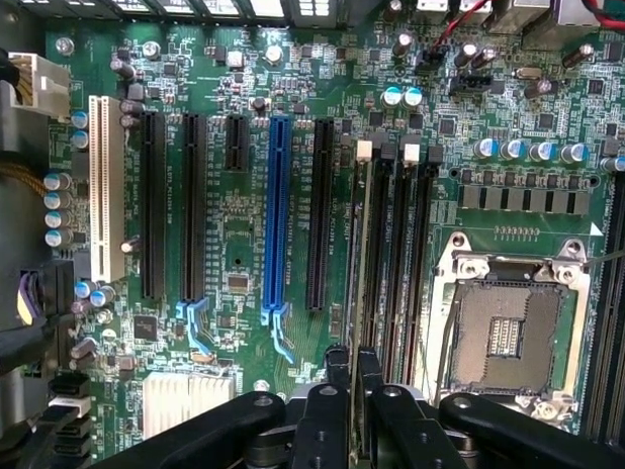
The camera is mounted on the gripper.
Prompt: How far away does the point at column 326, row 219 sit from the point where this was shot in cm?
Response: The z-distance from the camera to the point at column 326, row 219 is 19.1 cm.

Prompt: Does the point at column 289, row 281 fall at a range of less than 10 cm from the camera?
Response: no

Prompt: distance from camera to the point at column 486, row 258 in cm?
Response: In camera coordinates, the point at column 486, row 258 has a depth of 18.9 cm.

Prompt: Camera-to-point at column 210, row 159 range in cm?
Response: The z-distance from the camera to the point at column 210, row 159 is 19.2 cm.

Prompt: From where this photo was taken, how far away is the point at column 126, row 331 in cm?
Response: The distance between the camera and the point at column 126, row 331 comes out to 20.4 cm.

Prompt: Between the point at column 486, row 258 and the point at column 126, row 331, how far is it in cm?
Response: The point at column 126, row 331 and the point at column 486, row 258 are 18.4 cm apart.

